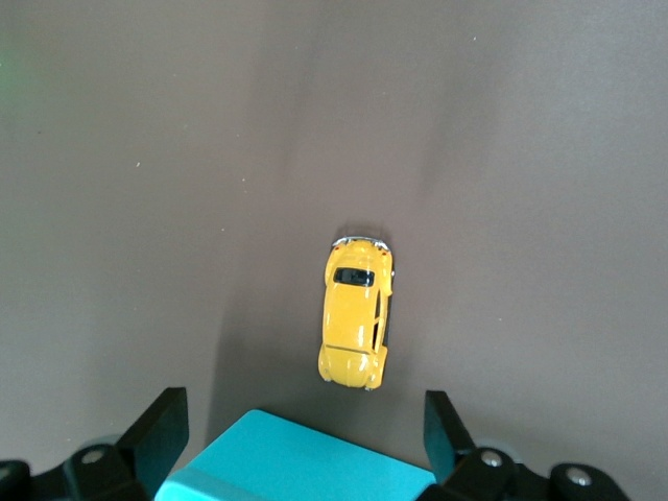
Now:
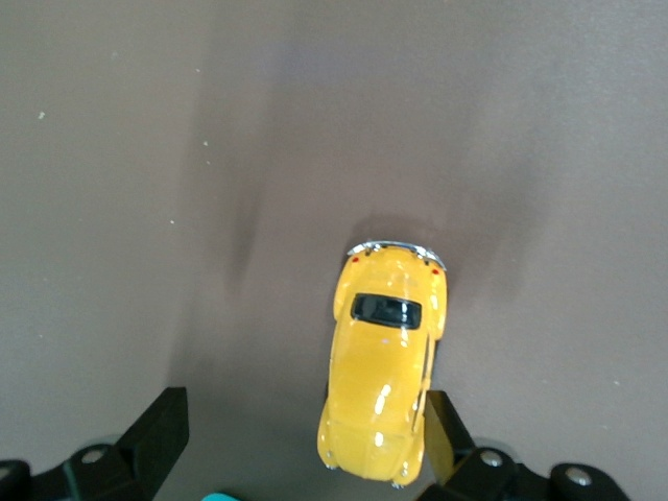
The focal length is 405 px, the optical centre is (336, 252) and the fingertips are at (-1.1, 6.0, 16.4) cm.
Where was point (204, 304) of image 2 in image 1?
[242, 285]
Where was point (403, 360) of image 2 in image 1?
[365, 306]
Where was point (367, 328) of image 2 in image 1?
[344, 287]
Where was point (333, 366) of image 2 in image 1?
[325, 314]
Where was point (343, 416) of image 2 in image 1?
[332, 345]
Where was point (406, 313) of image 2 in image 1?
[368, 279]
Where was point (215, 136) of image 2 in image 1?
[250, 173]
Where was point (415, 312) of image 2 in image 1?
[371, 277]
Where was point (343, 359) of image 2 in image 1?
[331, 309]
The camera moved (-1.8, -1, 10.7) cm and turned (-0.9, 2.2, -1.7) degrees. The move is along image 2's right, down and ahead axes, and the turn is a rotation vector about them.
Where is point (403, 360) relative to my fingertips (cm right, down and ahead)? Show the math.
Same point in image 1: (365, 306)
Lens distortion: small
With the camera's turn undone = (365, 306) rotated by (0.9, -2.2, 1.7) degrees = (348, 300)
Shift in y = 300 - 360 = -60 px
Pixels from centre = 300 - 252 = 48 px
Depth = (focal length * move down - pixels from centre * move ahead) / shift = (405 * (-1) - 48 * 10.7) / (-60) = (-405 - 513.6) / (-60) = -918.6 / (-60) = 15.3 cm
Right of the camera = (x - centre x) * depth / focal length = (403 - 336) * 15.3 / 405 = 2.5 cm
Down from the camera = (y - centre y) * depth / focal length = (360 - 252) * 15.3 / 405 = 4.1 cm
Offset = (right, down, depth) - fingertips = (2.5, 4.1, 15.3) - (-1.1, 6.0, 16.4) = (3.6, -1.9, -1.1) cm
Between the fingers? no
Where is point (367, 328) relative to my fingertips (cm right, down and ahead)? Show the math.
Same point in image 1: (344, 287)
Lens distortion: small
With the camera's turn undone = (344, 287) rotated by (0.9, -2.2, 1.7) degrees = (328, 281)
Shift in y = 281 - 328 = -47 px
Pixels from centre = 281 - 252 = 29 px
Depth = (focal length * move down - pixels from centre * move ahead) / shift = (405 * (-1) - 29 * 10.7) / (-47) = (-405 - 310.3) / (-47) = -715.3 / (-47) = 15.2 cm
Right of the camera = (x - centre x) * depth / focal length = (367 - 336) * 15.2 / 405 = 1.2 cm
Down from the camera = (y - centre y) * depth / focal length = (328 - 252) * 15.2 / 405 = 2.9 cm
Offset = (right, down, depth) - fingertips = (1.2, 2.9, 15.2) - (-1.1, 6.0, 16.4) = (2.3, -3.1, -1.2) cm
Between the fingers? no
